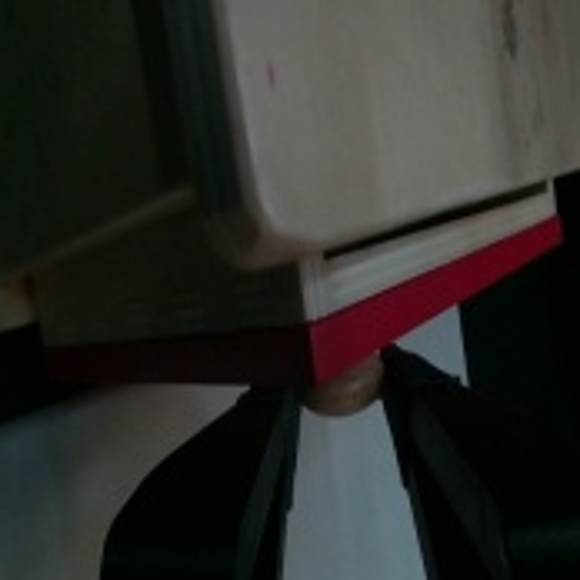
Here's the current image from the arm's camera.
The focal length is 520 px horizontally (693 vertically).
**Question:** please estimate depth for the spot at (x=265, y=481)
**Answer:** 9.3 centimeters

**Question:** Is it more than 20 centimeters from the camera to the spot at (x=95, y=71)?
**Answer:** no

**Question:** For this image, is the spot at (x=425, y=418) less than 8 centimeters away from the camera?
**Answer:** no

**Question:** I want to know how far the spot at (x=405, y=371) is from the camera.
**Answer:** 12.5 centimeters

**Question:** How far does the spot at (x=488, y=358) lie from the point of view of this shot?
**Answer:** 33.3 centimeters

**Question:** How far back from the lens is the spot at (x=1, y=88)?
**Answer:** 10.3 centimeters

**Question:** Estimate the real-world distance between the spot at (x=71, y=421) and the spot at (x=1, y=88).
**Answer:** 7.2 centimeters

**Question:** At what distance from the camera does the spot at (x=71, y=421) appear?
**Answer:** 14.7 centimeters

